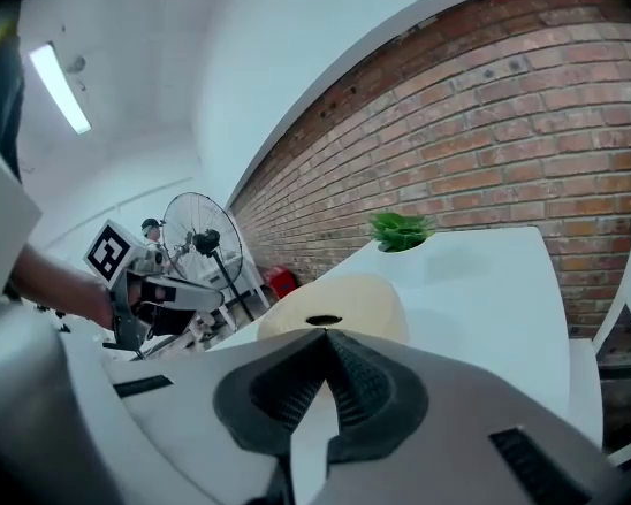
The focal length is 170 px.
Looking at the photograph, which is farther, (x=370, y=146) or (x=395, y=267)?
(x=370, y=146)

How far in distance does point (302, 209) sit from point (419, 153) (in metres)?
0.786

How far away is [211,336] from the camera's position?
1.986 metres

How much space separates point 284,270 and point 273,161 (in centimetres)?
94.1

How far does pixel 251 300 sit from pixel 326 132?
2458 mm

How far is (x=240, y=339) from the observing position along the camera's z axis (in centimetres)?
40.3

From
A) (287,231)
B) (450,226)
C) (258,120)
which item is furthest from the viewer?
(287,231)

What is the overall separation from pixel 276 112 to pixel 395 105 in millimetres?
565

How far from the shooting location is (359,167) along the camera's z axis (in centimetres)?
67.5

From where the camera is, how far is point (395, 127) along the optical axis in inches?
19.29

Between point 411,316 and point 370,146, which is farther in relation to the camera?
point 370,146

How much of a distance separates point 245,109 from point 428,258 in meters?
1.306

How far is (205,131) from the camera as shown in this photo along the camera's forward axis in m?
1.694

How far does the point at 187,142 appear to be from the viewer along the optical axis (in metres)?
2.188

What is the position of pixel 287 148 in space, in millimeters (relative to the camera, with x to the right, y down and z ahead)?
(-179, -634, 967)

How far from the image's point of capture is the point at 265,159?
1.203 meters

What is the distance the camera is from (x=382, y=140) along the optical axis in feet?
1.802

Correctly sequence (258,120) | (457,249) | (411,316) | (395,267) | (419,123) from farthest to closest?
(258,120) → (419,123) → (457,249) → (395,267) → (411,316)

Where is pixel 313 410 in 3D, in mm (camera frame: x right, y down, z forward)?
(-5, 203, 181)

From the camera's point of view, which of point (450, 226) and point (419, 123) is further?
point (450, 226)

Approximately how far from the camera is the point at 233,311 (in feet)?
7.954

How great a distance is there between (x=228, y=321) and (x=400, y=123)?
2.398m

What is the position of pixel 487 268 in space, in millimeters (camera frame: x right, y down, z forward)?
(356, 36, 268)
